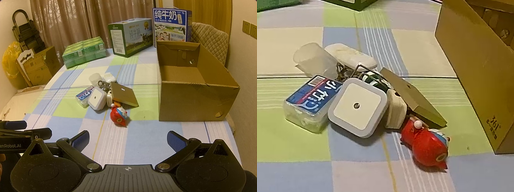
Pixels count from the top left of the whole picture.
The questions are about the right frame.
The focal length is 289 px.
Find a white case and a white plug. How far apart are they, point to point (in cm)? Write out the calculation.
White case: pixel (350, 56), depth ≈ 45.7 cm
White plug: pixel (396, 110), depth ≈ 35.9 cm
Difference in the image plane ≈ 10.9 cm
Depth difference = 45.7 - 35.9 = 9.8 cm
Distance = √(difference in the image plane² + depth difference²) = √(10.9² + 9.8²) = 14.7 cm
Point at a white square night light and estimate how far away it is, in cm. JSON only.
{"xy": [357, 108], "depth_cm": 36.1}
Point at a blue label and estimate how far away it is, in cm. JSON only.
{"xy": [310, 104], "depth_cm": 36.9}
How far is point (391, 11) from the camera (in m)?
0.664
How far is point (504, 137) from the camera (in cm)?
34.4
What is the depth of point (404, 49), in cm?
54.1
